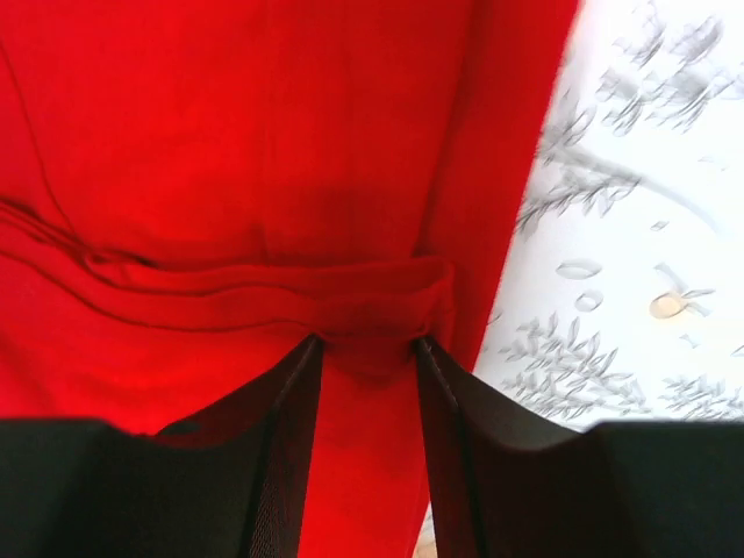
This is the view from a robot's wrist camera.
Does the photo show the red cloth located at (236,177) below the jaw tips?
no
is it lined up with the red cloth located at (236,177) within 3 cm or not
no
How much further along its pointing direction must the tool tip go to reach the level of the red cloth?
3.2 cm
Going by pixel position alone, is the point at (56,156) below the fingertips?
no
